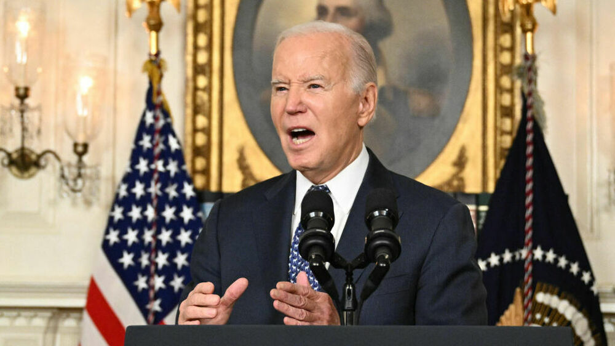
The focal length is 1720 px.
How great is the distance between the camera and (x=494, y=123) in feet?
35.5

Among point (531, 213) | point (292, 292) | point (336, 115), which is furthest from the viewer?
point (531, 213)

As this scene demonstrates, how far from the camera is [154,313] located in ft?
33.2

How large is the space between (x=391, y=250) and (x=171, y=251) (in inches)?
267

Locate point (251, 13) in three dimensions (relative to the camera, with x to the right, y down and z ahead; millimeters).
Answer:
(-357, -1024, 11008)

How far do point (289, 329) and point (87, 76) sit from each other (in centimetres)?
769

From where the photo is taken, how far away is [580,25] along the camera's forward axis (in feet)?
36.1

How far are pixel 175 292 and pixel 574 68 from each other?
9.60ft

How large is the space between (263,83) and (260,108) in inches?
6.4

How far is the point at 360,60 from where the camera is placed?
5.48m

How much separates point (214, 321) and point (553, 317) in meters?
5.77

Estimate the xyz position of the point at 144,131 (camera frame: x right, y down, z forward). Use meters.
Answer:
(-1.00, -0.25, 10.48)

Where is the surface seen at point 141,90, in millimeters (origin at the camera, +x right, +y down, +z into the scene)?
(-1055, -525, 10883)

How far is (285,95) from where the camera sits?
5.29 meters

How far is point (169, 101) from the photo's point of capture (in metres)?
10.9

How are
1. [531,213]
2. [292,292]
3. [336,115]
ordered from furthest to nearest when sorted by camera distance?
[531,213] → [336,115] → [292,292]

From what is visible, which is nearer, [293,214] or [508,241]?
[293,214]

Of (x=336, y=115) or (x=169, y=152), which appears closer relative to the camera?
(x=336, y=115)

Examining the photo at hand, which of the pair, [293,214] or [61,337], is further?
[61,337]

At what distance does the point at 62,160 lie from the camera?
422 inches

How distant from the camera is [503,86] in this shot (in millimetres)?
10867

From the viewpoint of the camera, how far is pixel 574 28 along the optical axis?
11.0 metres

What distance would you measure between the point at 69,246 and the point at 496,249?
2.68 meters
